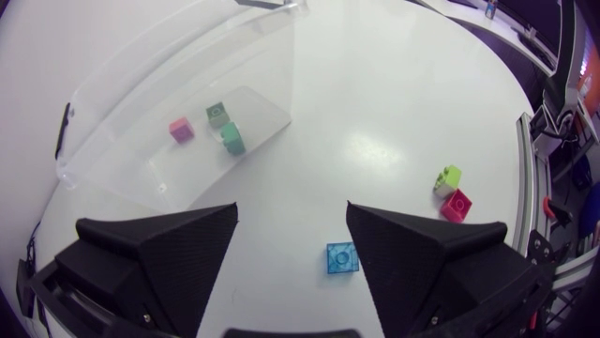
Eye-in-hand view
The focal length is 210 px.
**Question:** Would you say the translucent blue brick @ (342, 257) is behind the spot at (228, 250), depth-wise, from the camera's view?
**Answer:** no

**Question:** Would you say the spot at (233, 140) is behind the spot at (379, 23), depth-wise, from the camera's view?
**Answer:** no

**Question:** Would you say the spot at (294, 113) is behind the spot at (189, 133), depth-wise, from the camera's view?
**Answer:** yes

